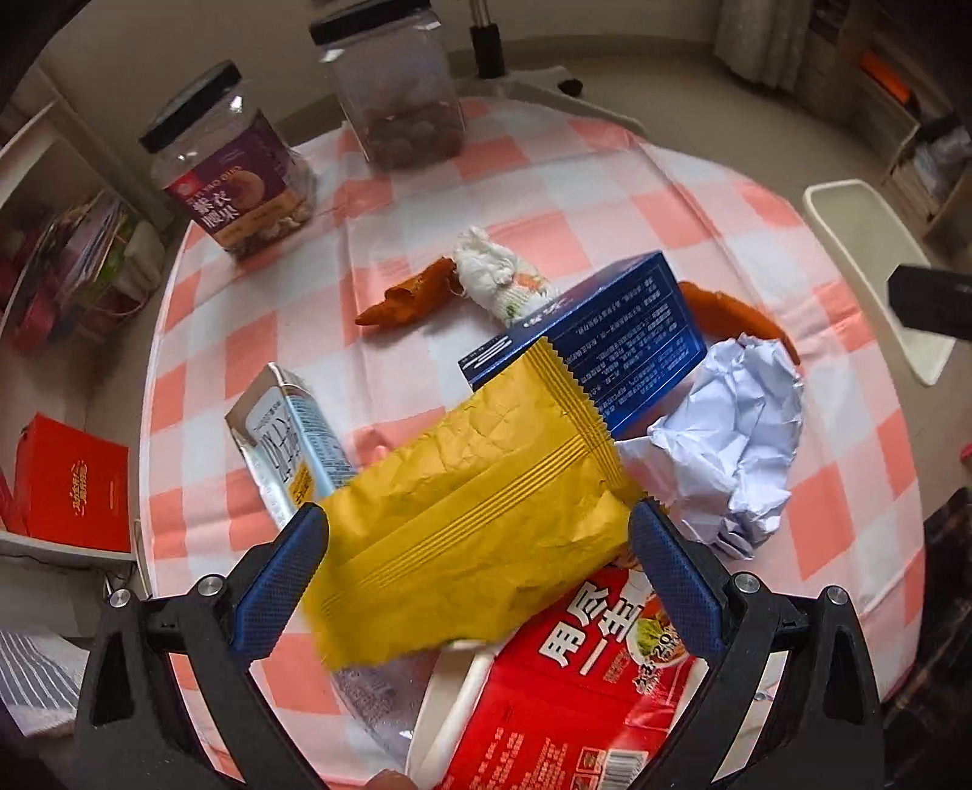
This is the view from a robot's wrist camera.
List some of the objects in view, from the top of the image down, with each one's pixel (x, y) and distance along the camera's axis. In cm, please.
1. crumpled white tissue: [497, 279]; 19.2 cm
2. blue box: [627, 332]; 14.4 cm
3. crumpled white paper: [720, 462]; 11.5 cm

